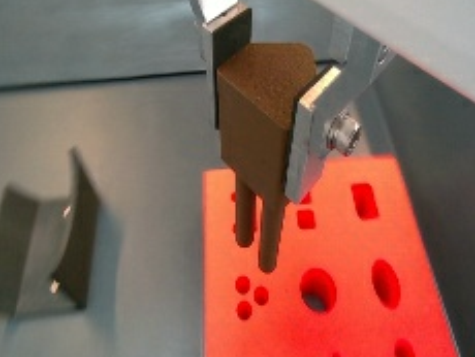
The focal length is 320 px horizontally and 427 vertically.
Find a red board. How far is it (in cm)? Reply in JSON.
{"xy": [381, 349], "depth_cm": 29.4}
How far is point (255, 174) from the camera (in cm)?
13.9
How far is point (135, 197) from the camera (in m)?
0.428
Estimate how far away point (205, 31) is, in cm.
12.4
